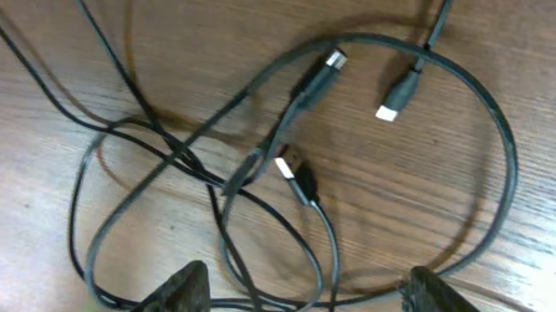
1. What forward distance along the approach axis separates the fingertips from the black connector at (x=296, y=172)? A rough figure will do. Spell it out.
one hundred five millimetres
2. Give me the side offset to the black connector at (x=296, y=172), measured from the fingertips. A rough figure will do. Spell it out.
eight millimetres left
